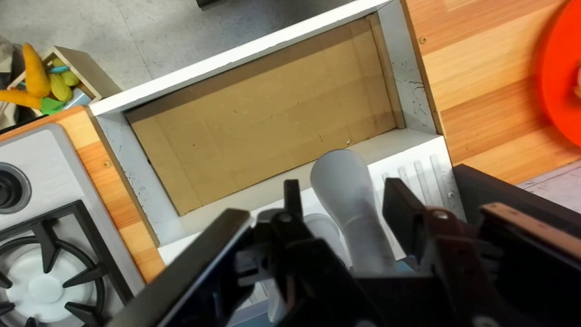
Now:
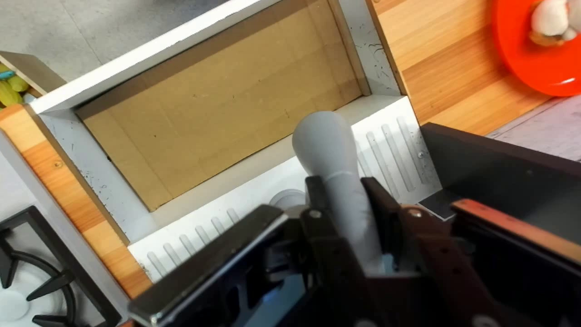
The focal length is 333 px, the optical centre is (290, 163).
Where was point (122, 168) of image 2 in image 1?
[160, 171]
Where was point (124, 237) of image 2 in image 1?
[156, 239]
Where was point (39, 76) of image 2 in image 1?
[90, 74]
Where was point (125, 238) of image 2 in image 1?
[156, 240]
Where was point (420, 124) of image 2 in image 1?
[453, 165]
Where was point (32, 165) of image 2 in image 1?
[83, 163]
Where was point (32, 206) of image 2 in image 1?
[80, 200]
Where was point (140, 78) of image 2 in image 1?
[187, 90]
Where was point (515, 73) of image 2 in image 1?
[555, 125]
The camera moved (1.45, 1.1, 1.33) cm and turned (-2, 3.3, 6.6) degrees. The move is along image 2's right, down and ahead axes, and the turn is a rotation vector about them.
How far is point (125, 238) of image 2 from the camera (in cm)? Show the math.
Match in image 1: (156, 240)
Lens distortion: small
Corrected for the turn = (156, 240) rotated by (2, -3.3, -6.6) degrees = (144, 246)
Shift in x = 144 − 125 = 19 px
Pixels from centre = 144 − 290 = -146 px
Depth = (focal length × move right − pixels from centre × move ahead) ÷ shift = (333 × 1.45 − (-146) × 1.33) ÷ 19 = (482.85 − (-194.18)) ÷ 19 = 677.03 ÷ 19 = 35.6 cm
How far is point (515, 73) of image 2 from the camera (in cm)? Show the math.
Match in image 1: (555, 125)
Lens distortion: small
Corrected for the turn = (555, 125) rotated by (2, -3.3, -6.6) degrees = (520, 87)
Shift in y = 87 − 73 = 14 px
Pixels from centre = 87 − 163 = -76 px
Depth = (focal length × move down − pixels from centre × move ahead) ÷ shift = (333 × 1.1 − (-76) × 1.33) ÷ 14 = (366.3 − (-101.08)) ÷ 14 = 467.38 ÷ 14 = 33.4 cm
